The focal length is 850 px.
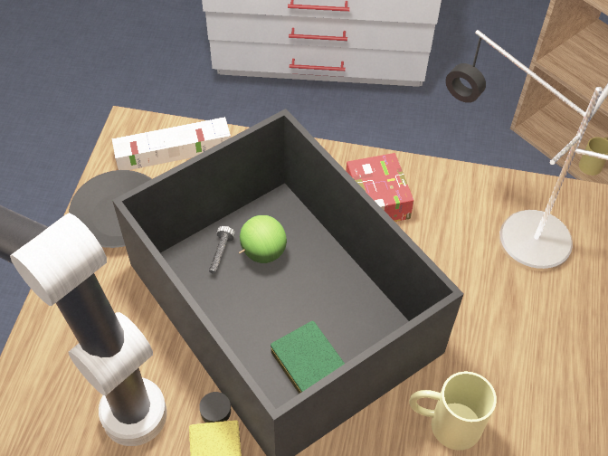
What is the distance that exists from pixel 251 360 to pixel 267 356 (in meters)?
0.025

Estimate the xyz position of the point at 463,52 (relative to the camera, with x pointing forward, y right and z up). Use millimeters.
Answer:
(2824, 526, 578)

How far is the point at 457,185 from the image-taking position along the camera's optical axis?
1.427 m

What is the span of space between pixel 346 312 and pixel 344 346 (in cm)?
5.6

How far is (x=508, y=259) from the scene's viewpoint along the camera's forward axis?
1343 millimetres

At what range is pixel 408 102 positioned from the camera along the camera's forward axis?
2693mm

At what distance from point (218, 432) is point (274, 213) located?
0.392 meters

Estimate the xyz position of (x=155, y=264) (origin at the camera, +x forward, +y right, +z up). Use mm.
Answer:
(1154, -204, -50)

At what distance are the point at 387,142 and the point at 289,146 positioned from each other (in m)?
1.309

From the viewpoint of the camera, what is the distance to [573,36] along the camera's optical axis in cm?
245.1

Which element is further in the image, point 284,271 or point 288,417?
point 284,271

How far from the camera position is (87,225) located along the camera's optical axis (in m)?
1.357

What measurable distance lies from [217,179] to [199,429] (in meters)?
0.377

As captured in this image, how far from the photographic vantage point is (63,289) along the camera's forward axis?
88.4cm

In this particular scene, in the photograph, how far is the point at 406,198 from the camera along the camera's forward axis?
1.344 meters

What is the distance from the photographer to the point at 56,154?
100.59 inches

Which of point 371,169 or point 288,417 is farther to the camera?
point 371,169

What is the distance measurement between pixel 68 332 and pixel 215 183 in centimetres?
31.5

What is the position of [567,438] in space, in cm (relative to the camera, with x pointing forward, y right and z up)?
(117.7, 36.1, -28.8)

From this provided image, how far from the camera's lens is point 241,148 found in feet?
4.186
